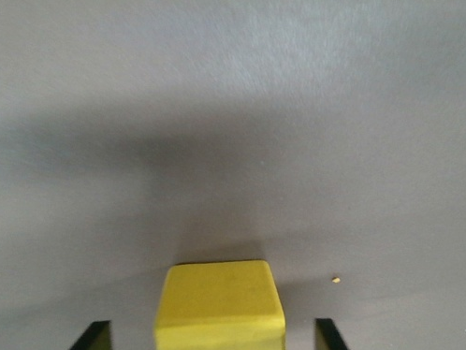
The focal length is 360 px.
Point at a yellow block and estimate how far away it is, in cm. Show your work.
Pixel: (221, 318)
Edge pixels: (156, 341), (284, 339)
Size in the image = √((284 − 156)² + (341 − 339)²) = 128 px
Real size ≈ 4.5 cm
Distance = focal length × real size / size in the image = 360 × 4.5 / 128 = 12.7 cm
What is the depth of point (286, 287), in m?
0.184
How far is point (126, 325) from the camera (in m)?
0.186
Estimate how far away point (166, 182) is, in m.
0.167
